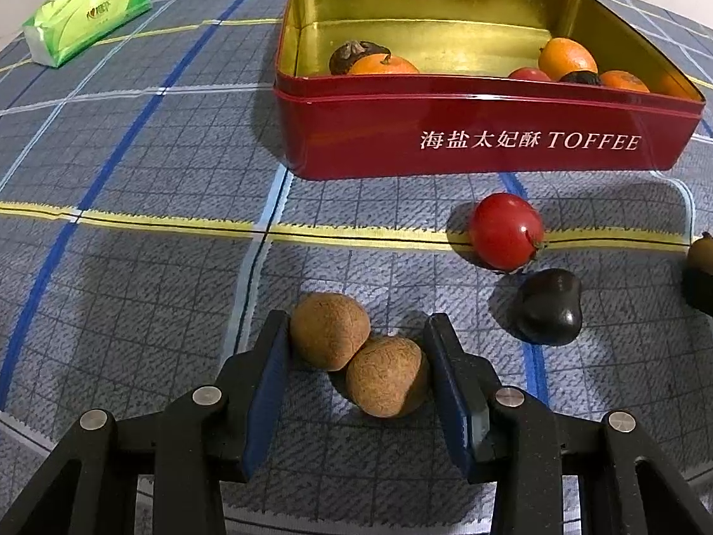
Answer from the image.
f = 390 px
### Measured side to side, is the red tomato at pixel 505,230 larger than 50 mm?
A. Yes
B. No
B

